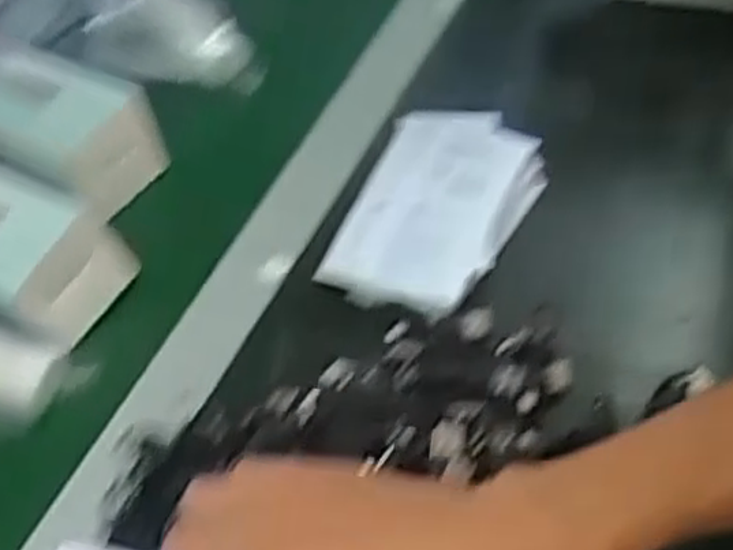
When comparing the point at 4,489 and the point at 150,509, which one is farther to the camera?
the point at 4,489

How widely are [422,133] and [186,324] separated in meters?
0.173

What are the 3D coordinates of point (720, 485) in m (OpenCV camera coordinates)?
(0.125, 0.074, 0.346)

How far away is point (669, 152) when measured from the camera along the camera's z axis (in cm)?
66.8

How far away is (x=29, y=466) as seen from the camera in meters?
0.523

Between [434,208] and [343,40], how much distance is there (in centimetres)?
37.9

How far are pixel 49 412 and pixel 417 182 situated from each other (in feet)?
0.759

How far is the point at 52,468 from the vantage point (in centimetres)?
52.7

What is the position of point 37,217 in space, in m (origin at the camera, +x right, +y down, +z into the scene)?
(-0.170, -0.029, 0.528)

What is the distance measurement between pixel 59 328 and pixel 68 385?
0.031 metres

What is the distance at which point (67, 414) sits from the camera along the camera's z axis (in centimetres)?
52.8

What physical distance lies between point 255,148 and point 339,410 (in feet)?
1.052

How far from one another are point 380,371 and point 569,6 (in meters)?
0.317

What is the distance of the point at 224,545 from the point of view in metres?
0.359

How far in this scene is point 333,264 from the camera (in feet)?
1.720

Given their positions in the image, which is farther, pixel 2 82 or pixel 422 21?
pixel 422 21

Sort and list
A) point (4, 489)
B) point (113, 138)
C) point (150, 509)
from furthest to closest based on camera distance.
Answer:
point (113, 138)
point (4, 489)
point (150, 509)

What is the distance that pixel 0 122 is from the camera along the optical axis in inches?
24.07

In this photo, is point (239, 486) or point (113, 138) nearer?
point (239, 486)

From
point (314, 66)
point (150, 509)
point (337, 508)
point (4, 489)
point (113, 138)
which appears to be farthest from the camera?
point (314, 66)

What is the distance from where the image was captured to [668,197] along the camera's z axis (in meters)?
0.696

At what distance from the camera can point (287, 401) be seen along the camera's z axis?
48.8 cm

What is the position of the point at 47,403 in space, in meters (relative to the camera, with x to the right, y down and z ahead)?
(-0.166, 0.067, 0.525)
